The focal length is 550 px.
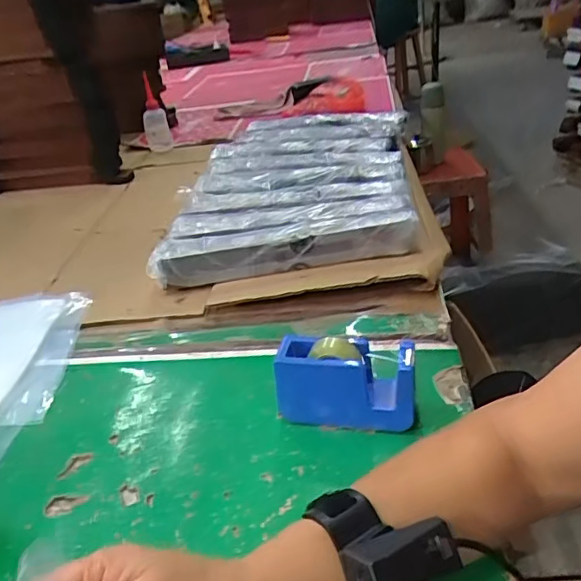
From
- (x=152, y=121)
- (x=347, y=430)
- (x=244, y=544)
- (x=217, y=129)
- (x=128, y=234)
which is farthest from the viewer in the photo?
(x=217, y=129)

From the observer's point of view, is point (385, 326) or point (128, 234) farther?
point (128, 234)

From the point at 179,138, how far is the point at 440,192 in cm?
80.3

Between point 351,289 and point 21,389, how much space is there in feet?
1.412

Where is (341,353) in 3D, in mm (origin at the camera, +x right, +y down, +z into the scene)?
(47, 59, 515)

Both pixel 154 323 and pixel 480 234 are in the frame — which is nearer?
pixel 154 323

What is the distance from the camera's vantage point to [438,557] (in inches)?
12.42

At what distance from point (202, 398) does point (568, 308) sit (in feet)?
4.239

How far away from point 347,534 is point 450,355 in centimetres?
32.9

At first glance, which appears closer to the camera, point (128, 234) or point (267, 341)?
point (267, 341)

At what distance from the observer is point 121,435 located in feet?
1.846

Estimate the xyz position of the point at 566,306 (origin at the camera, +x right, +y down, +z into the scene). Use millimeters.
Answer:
(774, 46, 1550)

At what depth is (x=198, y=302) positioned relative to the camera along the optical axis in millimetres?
750

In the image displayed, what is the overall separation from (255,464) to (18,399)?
33.8 centimetres

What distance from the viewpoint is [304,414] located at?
53.9 centimetres

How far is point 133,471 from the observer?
520 mm

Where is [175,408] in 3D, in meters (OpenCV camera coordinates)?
(-0.123, 0.125, 0.590)

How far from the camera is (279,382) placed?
20.69 inches

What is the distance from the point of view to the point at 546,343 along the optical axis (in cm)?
155.0

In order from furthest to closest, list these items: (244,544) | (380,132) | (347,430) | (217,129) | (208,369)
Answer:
(217,129)
(380,132)
(208,369)
(347,430)
(244,544)

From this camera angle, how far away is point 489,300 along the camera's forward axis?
154.2cm

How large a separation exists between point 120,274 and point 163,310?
224 mm

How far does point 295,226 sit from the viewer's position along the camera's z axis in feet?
2.630
